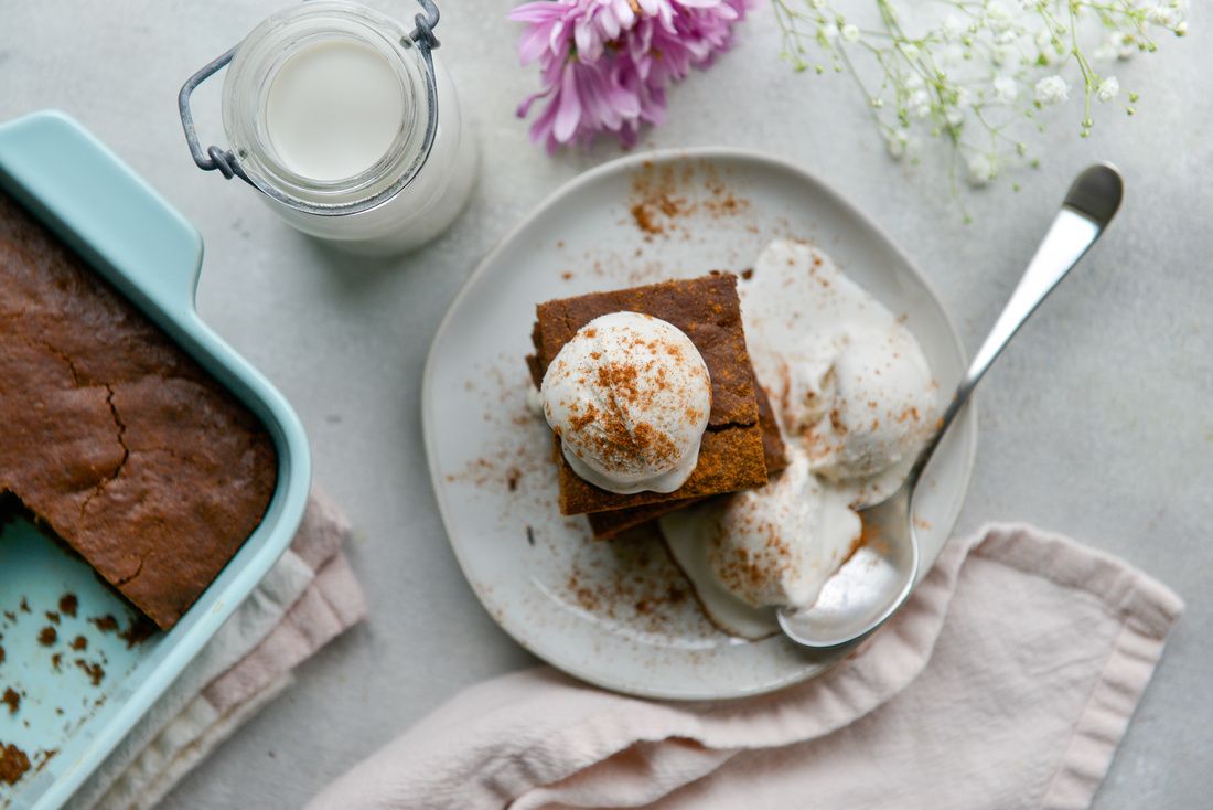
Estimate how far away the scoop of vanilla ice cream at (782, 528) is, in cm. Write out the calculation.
Edges: (724, 591), (837, 494)
Actual size across the line of sight ≈ 5.0 cm
Size in pixels = √((837 - 724)² + (591 - 494)²) = 149 px
Focal length ≈ 1770 px
Depth = focal length × actual size / size in pixels = 1770 × 5.0 / 149 = 59.4 cm
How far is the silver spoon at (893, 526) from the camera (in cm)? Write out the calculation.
Edges: (1124, 185), (807, 649)
Actual size across the line of sight ≈ 19.3 cm
Size in pixels = √((1124 - 807)² + (649 - 185)²) = 562 px
Depth = focal length × actual size / size in pixels = 1770 × 19.3 / 562 = 60.8 cm
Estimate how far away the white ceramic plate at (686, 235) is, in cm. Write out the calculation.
Edges: (421, 422), (976, 422)
Actual size across the line of sight ≈ 19.3 cm
Size in pixels = 976 - 421 = 555 px
Depth = focal length × actual size / size in pixels = 1770 × 19.3 / 555 = 61.6 cm
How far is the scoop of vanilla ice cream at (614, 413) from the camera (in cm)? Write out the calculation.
Edges: (624, 310), (624, 495)
Actual size across the line of sight ≈ 5.8 cm
Size in pixels = 495 - 310 = 185 px
Depth = focal length × actual size / size in pixels = 1770 × 5.8 / 185 = 55.5 cm
